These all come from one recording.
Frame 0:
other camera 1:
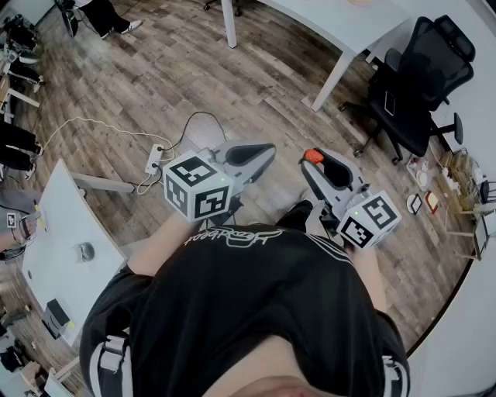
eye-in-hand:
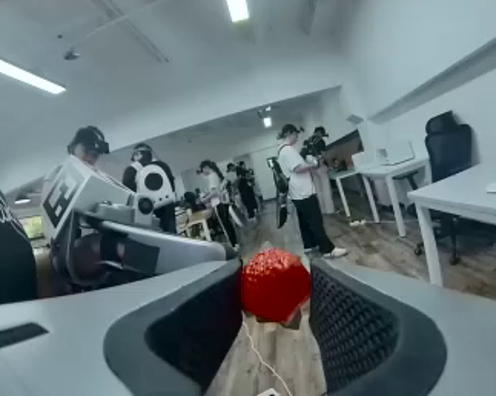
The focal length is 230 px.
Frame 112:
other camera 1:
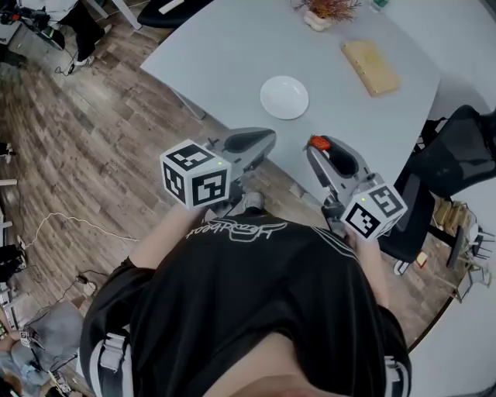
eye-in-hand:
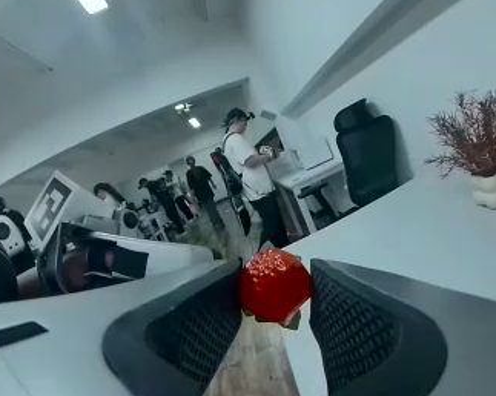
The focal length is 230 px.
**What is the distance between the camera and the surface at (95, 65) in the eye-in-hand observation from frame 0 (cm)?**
I'd estimate 305 centimeters.

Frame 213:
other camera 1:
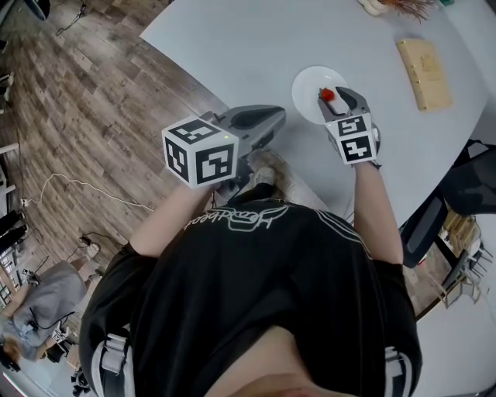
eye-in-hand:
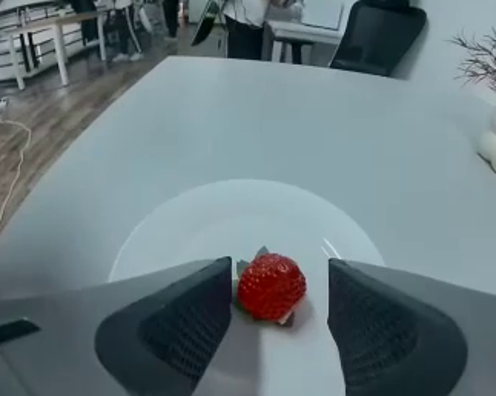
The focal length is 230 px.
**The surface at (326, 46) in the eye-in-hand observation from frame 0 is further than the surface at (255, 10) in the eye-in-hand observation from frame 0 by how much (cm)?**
Around 62 centimeters, I think.

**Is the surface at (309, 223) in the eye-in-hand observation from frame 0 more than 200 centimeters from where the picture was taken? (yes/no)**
Yes.

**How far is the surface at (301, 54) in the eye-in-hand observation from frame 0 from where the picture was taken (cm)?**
Looks like 309 centimeters.

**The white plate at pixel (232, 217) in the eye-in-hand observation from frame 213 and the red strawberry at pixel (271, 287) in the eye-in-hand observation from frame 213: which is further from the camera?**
The white plate is the farther one.

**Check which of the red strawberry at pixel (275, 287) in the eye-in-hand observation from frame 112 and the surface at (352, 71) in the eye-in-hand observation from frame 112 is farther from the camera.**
The surface at (352, 71) in the eye-in-hand observation from frame 112.

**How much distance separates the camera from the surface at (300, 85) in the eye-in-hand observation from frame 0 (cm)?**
Looks like 315 centimeters.

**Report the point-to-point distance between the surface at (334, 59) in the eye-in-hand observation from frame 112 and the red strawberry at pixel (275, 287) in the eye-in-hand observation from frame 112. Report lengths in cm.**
That's roughly 158 centimeters.

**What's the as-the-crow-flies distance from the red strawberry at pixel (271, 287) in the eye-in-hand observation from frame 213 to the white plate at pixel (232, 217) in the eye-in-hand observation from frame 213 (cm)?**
Looks like 6 centimeters.

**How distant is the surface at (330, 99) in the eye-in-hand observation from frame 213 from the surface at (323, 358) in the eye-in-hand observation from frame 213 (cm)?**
roughly 36 centimeters

